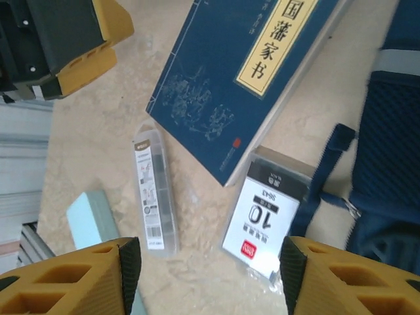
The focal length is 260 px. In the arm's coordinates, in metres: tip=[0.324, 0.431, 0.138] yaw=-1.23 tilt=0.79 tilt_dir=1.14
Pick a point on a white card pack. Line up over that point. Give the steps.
White card pack: at (266, 220)
Going straight down, the gripper lands at: (301, 211)
Error right in the image ~ -0.028 m
Error up in the image ~ -0.009 m
Image right, in the arm's axes = (cos(yaw), sin(yaw)) = (cos(-1.23), sin(-1.23)) = (0.334, -0.942)
Image up, in the arm's axes = (-sin(yaw), cos(yaw)) = (0.942, 0.334)
Move = error right * image right + error up * image up = -0.028 * (0.334, -0.942) + (-0.009) * (0.942, 0.334) = (-0.018, 0.023) m
Target = tip + move = (0.324, 0.431) + (-0.018, 0.023) = (0.306, 0.454) m
Length of the move = sqrt((-0.018)**2 + 0.023**2) = 0.029 m
Lined up before the move (within 0.02 m)? 0.029 >= 0.02, so no
